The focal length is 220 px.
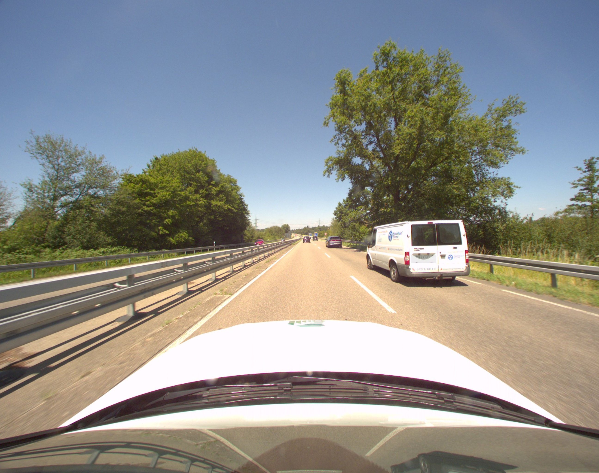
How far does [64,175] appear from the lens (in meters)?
18.8

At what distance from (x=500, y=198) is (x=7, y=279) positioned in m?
30.1

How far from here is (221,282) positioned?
25.3 feet

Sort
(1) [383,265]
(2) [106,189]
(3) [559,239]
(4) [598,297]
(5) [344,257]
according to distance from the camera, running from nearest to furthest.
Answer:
1. (4) [598,297]
2. (1) [383,265]
3. (5) [344,257]
4. (3) [559,239]
5. (2) [106,189]

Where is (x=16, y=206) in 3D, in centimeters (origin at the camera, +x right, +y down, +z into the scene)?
(-2084, -204, 1629)

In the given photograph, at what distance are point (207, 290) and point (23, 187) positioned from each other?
22.6m

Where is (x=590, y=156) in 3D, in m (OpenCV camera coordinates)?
(40.55, -10.92, 31.68)

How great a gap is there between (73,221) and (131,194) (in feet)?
19.2

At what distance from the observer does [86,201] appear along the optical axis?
18.9m

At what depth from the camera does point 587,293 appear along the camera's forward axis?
17.0 ft

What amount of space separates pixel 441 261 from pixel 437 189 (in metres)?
14.3

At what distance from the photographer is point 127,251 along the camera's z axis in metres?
20.1

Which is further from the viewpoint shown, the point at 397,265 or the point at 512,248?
the point at 512,248

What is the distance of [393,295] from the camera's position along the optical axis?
5.61 meters

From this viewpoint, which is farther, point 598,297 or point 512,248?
point 512,248

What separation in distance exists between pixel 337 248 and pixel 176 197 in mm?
20509

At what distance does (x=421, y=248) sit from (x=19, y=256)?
21.2 meters

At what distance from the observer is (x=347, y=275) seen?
28.1ft

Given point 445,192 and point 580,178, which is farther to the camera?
point 580,178

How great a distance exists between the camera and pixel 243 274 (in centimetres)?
939

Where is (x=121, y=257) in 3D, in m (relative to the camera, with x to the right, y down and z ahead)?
(-13.27, 1.59, 16.36)

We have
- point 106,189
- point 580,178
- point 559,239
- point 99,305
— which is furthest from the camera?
point 580,178

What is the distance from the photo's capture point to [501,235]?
64.0 ft
